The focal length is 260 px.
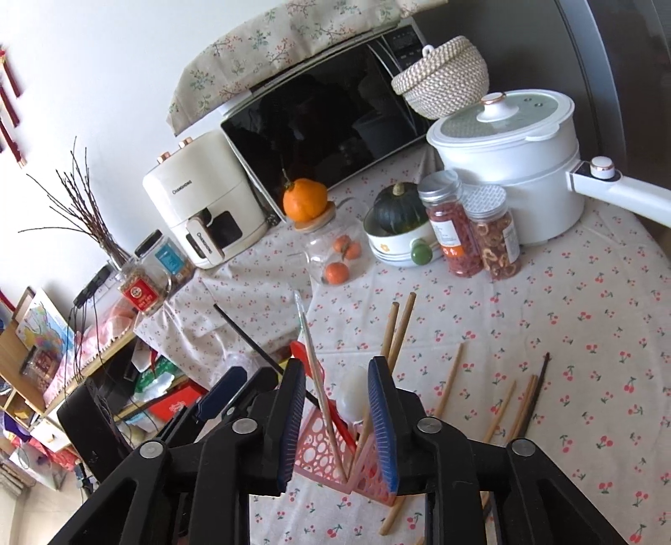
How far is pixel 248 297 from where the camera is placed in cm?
74.0

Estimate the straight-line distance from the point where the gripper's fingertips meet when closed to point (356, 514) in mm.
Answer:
243

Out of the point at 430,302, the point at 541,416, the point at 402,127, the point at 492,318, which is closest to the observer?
the point at 541,416

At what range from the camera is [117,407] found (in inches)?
32.69

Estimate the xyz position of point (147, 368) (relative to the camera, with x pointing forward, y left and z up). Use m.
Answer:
(0.818, 0.604, -0.278)

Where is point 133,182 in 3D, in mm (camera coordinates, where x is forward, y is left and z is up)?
(779, 640, 312)

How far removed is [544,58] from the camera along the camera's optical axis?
385 mm

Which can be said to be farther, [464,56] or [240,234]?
[240,234]

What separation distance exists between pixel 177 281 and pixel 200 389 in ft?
1.426

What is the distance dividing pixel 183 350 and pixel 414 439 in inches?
33.09

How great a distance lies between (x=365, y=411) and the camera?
0.233 metres

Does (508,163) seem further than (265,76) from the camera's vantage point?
No

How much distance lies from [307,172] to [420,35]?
64.0 centimetres

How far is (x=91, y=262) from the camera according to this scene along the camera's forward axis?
86.8 centimetres

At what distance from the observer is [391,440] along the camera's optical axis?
0.238 feet

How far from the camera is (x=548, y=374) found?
0.854ft

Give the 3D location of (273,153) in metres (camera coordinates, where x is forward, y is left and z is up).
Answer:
(0.571, 0.127, 0.257)

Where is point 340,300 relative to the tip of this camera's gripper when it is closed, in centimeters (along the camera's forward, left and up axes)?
(41.2, -0.5, 0.2)

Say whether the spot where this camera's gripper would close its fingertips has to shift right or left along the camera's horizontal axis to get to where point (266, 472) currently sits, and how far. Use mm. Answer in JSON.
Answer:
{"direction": "left", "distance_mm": 18}

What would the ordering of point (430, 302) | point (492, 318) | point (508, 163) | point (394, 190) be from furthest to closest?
point (394, 190) → point (430, 302) → point (492, 318) → point (508, 163)

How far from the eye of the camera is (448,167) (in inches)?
15.73

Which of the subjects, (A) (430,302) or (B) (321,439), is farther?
(A) (430,302)

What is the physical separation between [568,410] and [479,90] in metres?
0.469

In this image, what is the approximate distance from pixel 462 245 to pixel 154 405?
3.546 ft

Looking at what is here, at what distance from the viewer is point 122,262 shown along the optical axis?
2.697 feet

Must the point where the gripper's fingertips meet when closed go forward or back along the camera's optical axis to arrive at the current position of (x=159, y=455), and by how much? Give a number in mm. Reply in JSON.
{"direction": "back", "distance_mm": 68}

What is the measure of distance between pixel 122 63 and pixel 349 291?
97.3 cm
